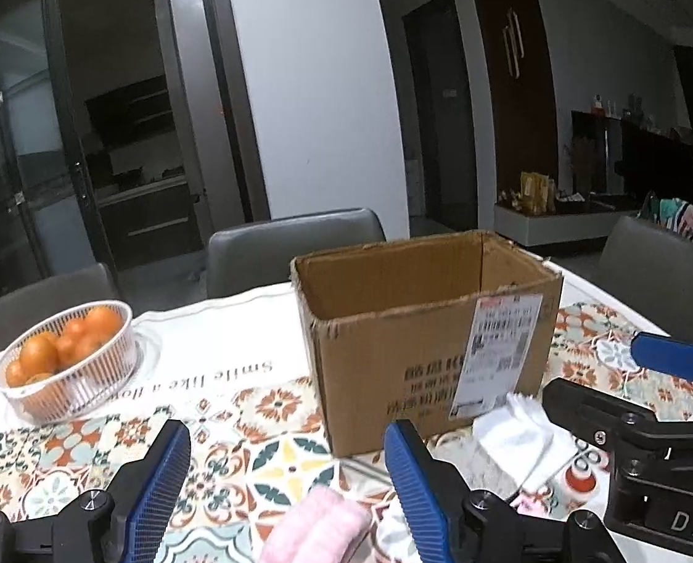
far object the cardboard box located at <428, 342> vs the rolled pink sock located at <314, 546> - The cardboard box
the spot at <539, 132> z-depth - 2.46m
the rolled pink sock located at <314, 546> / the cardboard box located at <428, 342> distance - 0.17m
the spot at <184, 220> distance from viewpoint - 3.07m
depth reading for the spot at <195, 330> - 0.58m
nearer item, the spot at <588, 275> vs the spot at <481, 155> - The spot at <588, 275>
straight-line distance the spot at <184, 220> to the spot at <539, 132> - 3.00m
